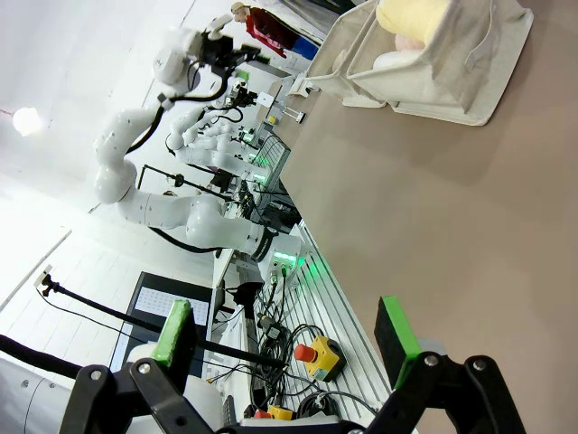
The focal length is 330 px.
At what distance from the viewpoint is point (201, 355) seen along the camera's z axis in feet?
4.072

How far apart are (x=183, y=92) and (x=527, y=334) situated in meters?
0.920

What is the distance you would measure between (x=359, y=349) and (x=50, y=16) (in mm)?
5803

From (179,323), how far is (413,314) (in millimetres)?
327

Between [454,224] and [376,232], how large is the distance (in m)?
0.163

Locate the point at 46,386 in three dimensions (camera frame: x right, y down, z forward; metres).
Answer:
(-0.284, 0.190, 0.274)

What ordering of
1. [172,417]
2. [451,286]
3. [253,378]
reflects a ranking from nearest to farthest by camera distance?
1. [172,417]
2. [451,286]
3. [253,378]

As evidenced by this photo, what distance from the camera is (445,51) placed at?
32.0cm

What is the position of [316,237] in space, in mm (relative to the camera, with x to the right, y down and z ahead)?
(59, 30, 718)

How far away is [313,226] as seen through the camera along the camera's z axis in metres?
0.752

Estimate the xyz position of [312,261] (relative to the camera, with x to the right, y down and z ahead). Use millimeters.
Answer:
(73, 119, 1021)

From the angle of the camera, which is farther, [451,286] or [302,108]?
[302,108]

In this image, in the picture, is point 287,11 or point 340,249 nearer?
point 340,249

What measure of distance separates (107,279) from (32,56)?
3.723m

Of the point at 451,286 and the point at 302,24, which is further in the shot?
the point at 302,24

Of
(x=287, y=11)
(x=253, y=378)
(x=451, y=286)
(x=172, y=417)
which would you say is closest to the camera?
(x=172, y=417)

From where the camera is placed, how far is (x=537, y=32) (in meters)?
0.296

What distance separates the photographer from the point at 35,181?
3.826 metres

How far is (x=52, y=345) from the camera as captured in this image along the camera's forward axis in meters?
2.032

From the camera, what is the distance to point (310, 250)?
107.0cm

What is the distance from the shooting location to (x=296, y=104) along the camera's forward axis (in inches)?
94.99

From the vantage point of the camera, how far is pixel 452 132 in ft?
1.396

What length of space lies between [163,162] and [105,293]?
2.395m
